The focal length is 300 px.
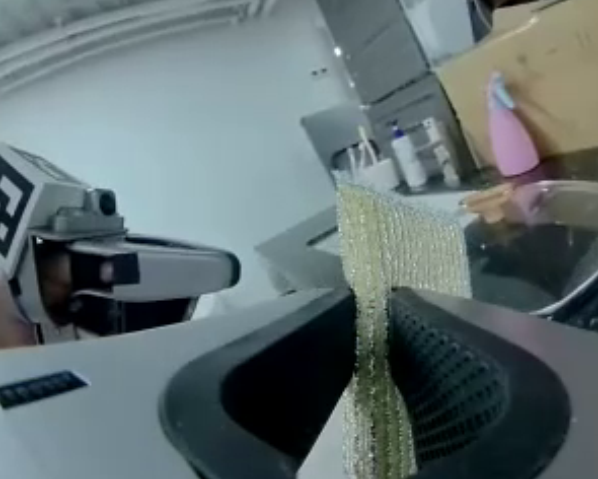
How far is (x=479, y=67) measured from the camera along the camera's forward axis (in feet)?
1.575

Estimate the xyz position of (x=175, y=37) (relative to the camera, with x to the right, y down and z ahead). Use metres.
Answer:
(-1.192, -1.659, 2.314)

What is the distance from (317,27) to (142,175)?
2.159 m

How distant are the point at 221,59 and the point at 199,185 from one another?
1.126 meters

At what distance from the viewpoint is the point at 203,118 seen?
2477 mm

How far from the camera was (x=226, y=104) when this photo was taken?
2.507 metres

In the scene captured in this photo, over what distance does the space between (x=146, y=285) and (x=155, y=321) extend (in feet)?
0.151

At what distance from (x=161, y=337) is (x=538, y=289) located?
294 mm

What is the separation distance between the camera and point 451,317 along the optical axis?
3.41 inches

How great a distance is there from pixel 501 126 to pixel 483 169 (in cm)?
17.8

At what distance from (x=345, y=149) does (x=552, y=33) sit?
91.73 inches

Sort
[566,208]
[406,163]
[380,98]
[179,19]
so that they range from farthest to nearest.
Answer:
[179,19], [380,98], [406,163], [566,208]

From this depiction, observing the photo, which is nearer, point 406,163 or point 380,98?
point 406,163

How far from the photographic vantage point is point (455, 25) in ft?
2.756

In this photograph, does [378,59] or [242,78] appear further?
[242,78]

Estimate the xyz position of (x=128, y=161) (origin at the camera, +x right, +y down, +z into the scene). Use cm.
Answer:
(-138.2, -54.0, 237.3)

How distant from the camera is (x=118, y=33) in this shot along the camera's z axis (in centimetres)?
198.9

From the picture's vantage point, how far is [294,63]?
2.613 m

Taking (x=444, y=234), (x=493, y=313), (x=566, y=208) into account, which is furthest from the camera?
(x=566, y=208)

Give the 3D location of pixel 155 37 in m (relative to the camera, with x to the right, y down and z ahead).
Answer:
(-1.359, -1.620, 2.264)

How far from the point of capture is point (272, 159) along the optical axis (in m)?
2.649

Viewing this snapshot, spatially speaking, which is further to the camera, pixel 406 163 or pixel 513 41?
pixel 406 163

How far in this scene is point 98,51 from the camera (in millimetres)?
2075
